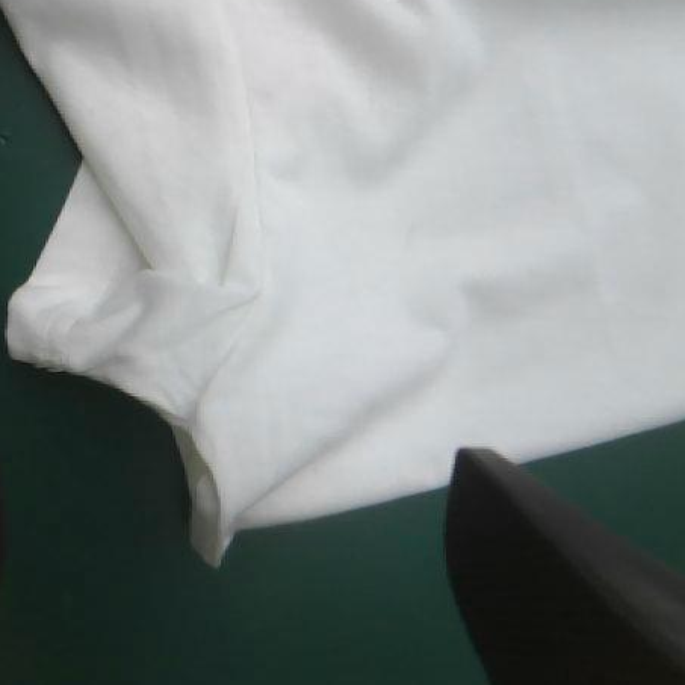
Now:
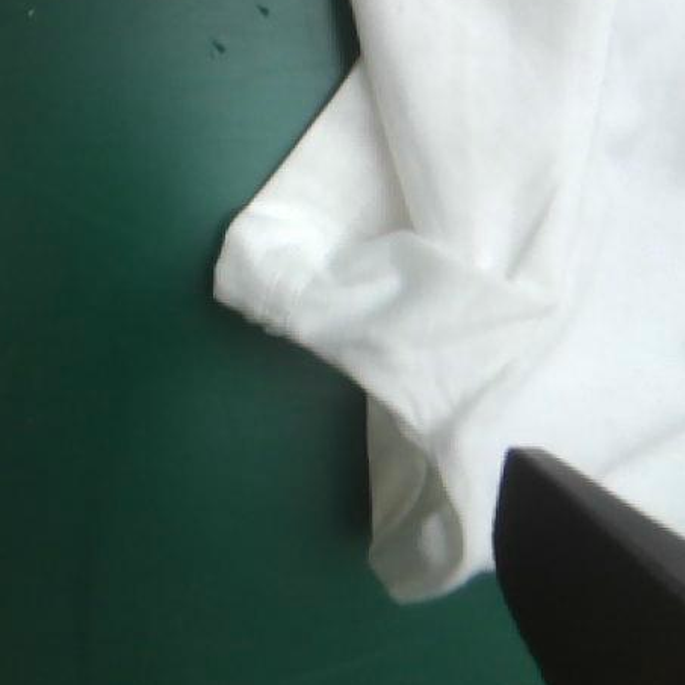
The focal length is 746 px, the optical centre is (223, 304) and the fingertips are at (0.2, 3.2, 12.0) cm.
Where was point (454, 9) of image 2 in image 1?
[130, 103]
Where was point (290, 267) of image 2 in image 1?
[59, 318]
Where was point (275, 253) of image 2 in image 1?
[48, 310]
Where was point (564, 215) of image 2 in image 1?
[248, 227]
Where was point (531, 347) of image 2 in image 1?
[247, 329]
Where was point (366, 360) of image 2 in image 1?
[123, 371]
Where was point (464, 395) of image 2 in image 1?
[204, 378]
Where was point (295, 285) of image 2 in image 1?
[62, 329]
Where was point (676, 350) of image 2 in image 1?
[399, 312]
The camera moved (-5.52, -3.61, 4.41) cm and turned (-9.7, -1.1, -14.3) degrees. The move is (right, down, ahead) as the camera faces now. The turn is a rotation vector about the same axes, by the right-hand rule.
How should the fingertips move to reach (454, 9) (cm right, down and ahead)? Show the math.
Same point in image 1: (130, 103)
Lens distortion: small
Without the rotation = (130, 103) rotated by (9.7, 1.1, 14.3) degrees = (211, -55)
Parallax in x = 211 - 454 = -243 px
Pixels from centre = 211 - 223 = -12 px
Depth = (focal length * move right - pixels from centre * move ahead) / parallax = (746 * (-5.52) - (-12) * 4.41) / (-243) = (-4117.92 - (-52.92)) / (-243) = -4065 / (-243) = 16.7 cm
Right of the camera = (x - centre x) * depth / focal length = (454 - 223) * 16.7 / 746 = 5.2 cm
Down from the camera = (y - centre y) * depth / focal length = (9 - 304) * 16.7 / 746 = -6.6 cm
Offset = (right, down, depth) - fingertips = (5.2, -6.6, 16.7) - (0.2, 3.2, 12.0) = (5.0, -9.8, 4.7) cm
If I closed now, would that point be between the fingertips? no
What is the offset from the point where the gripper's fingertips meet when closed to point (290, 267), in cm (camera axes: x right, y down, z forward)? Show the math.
Same point in image 1: (59, 318)
Lens distortion: small
Without the rotation = (59, 318) rotated by (9.7, 1.1, 14.3) degrees = (89, 152)
Parallax in x = 89 - 290 = -201 px
Pixels from centre = 89 - 223 = -134 px
Depth = (focal length * move right - pixels from centre * move ahead) / parallax = (746 * (-5.52) - (-134) * 4.41) / (-201) = (-4117.92 - (-590.94)) / (-201) = -3526.98 / (-201) = 17.5 cm
Right of the camera = (x - centre x) * depth / focal length = (290 - 223) * 17.5 / 746 = 1.6 cm
Down from the camera = (y - centre y) * depth / focal length = (267 - 304) * 17.5 / 746 = -0.9 cm
Offset = (right, down, depth) - fingertips = (1.6, -0.9, 17.5) - (0.2, 3.2, 12.0) = (1.4, -4.1, 5.5) cm
If I closed now, would that point be between the fingertips? no
